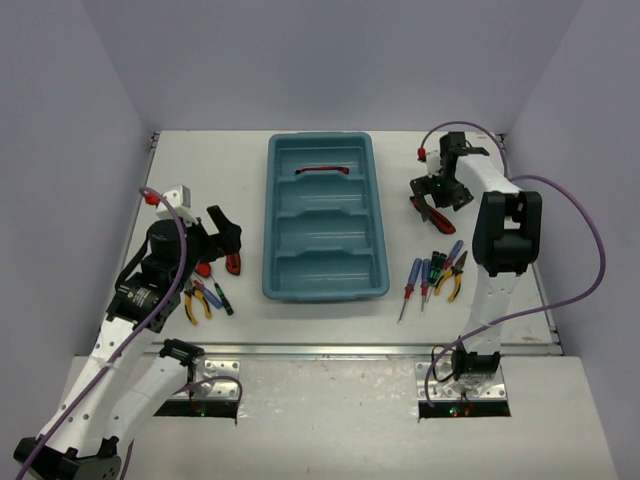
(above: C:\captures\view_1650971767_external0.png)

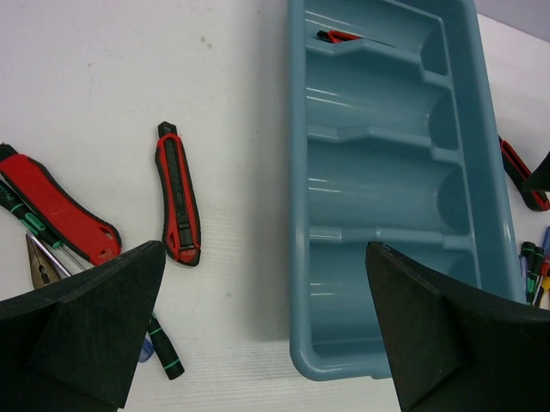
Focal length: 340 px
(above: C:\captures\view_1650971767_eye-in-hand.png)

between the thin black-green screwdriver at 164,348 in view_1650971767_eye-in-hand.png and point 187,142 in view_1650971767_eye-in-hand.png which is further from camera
Point 187,142 in view_1650971767_eye-in-hand.png.
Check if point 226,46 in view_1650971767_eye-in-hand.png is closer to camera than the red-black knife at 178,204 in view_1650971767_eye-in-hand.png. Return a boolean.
False
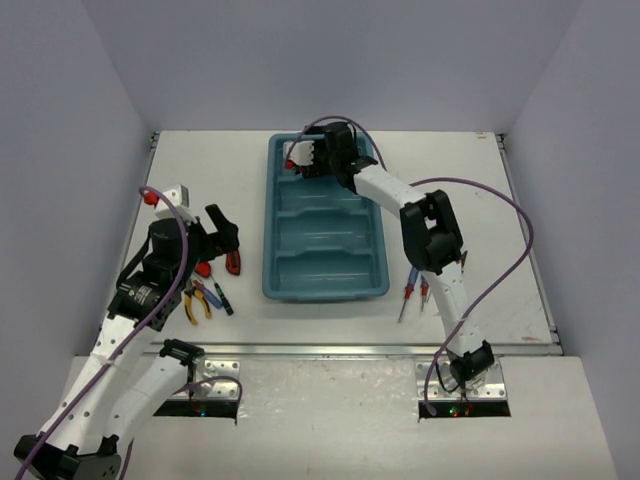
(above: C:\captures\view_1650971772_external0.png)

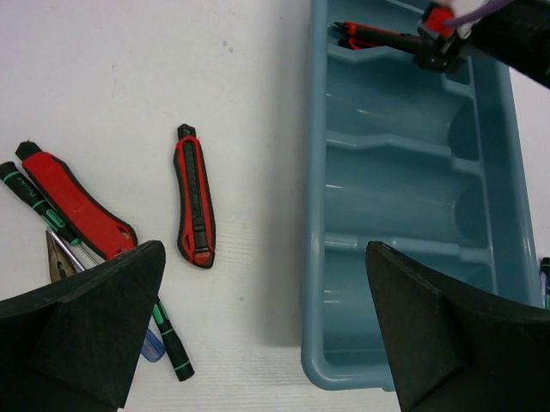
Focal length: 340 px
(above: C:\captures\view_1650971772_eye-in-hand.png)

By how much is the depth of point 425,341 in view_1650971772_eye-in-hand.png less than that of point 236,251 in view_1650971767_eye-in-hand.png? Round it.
28 cm.
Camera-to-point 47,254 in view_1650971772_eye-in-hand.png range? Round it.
Approx. 31 cm.
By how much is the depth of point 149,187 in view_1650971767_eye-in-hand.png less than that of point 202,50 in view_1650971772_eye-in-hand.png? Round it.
5 cm.
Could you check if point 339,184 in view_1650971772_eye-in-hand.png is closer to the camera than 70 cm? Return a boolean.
True
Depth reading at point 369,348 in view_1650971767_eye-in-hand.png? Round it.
Approx. 32 cm.
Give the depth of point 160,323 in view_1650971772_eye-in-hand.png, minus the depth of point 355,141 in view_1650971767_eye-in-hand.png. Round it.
-7 cm.
